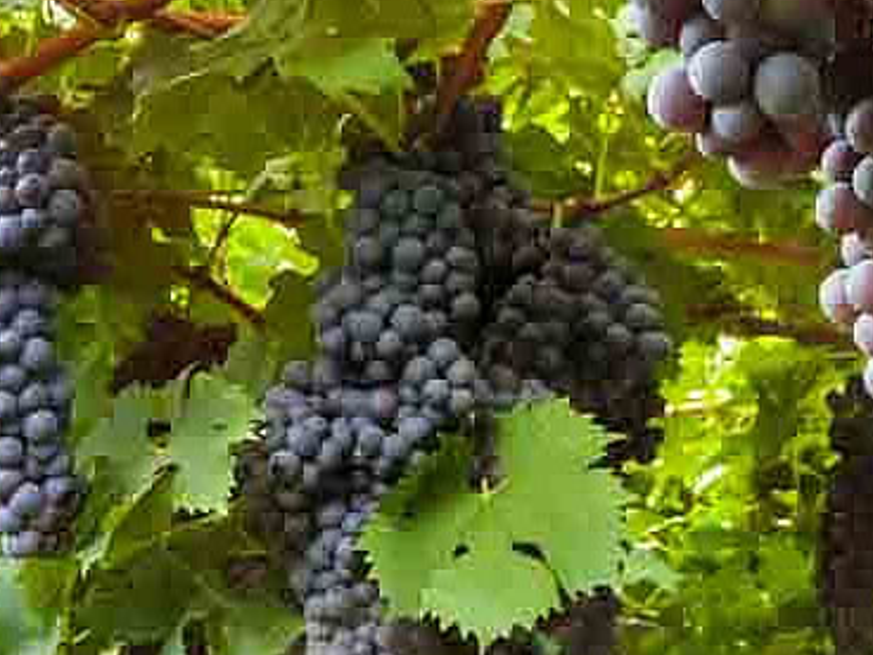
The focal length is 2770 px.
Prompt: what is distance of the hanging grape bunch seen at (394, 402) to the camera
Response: 1.28 meters

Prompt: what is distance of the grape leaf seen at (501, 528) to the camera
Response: 1.26 meters

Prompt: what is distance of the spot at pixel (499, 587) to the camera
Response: 1.25 meters

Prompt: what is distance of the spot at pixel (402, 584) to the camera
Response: 1.27 meters

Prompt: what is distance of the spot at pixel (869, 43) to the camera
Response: 0.99 meters

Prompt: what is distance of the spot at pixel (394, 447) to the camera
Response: 1.28 meters

